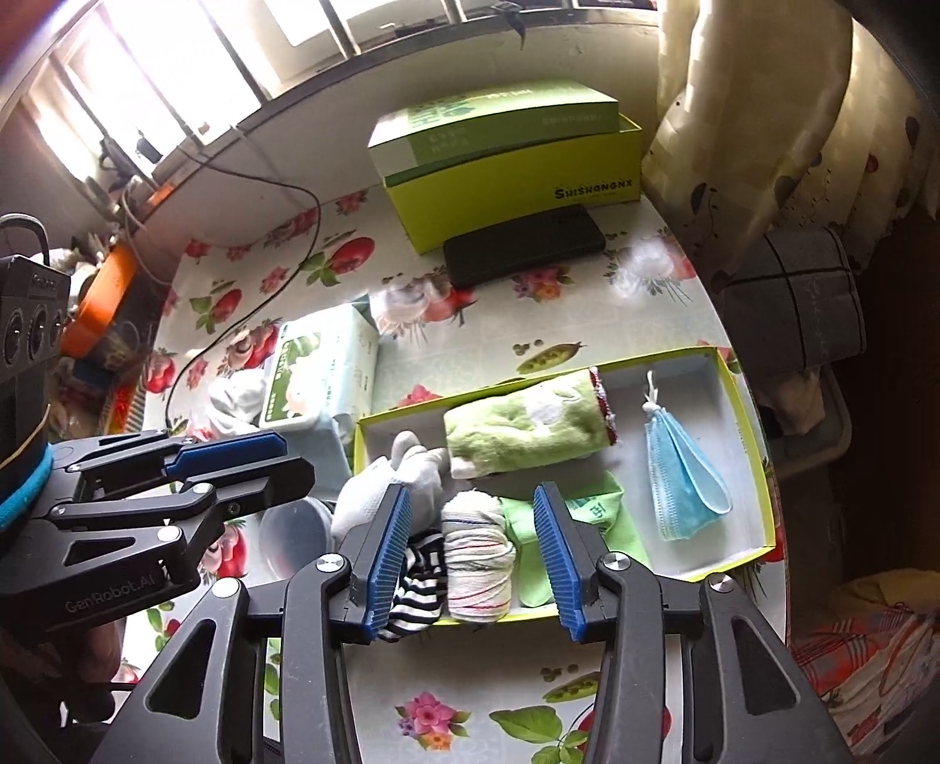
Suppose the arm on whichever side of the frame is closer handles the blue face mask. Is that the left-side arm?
no
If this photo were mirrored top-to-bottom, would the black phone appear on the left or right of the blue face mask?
left
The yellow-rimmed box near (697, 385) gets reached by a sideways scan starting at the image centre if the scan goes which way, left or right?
right
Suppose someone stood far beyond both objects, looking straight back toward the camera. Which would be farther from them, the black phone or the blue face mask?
the blue face mask
